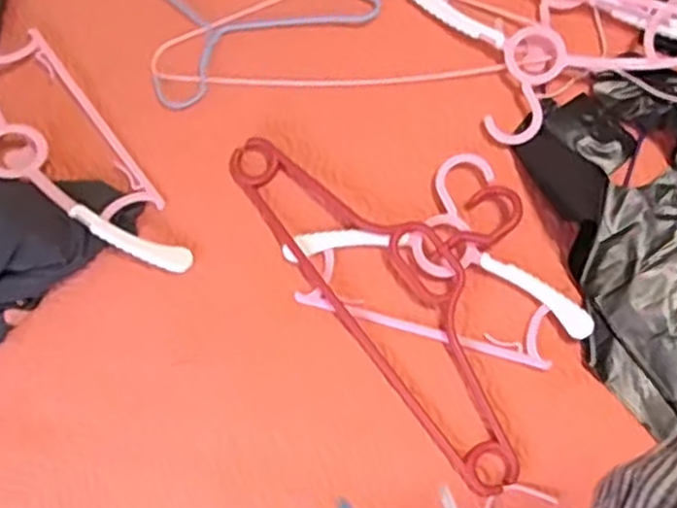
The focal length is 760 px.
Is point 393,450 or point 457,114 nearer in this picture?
point 393,450

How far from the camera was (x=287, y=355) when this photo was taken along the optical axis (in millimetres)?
690

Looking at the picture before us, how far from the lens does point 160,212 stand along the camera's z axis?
732 mm

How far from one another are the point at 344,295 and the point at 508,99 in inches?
9.76

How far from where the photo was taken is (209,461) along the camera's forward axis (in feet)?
2.212

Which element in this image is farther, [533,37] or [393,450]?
[533,37]

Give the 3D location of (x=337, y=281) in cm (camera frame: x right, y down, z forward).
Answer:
(0.0, 2.5, 70.5)

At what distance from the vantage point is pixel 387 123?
2.448ft

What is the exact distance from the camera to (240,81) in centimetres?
75.8

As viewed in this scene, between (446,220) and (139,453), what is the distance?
0.342m

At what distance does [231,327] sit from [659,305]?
0.387 metres

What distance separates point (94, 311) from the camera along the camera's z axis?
2.339 feet

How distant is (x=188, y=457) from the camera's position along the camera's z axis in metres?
0.676

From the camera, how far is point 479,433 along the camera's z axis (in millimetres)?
653

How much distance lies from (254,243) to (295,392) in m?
0.142

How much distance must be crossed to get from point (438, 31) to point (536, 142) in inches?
5.84

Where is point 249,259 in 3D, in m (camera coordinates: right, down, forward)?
(-0.081, 0.006, 0.711)

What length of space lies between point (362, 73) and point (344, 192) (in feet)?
0.413

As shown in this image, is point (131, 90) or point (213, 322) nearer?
point (213, 322)

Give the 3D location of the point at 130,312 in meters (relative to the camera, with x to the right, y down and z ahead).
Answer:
(-0.186, 0.053, 0.708)

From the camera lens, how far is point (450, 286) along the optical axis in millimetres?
695
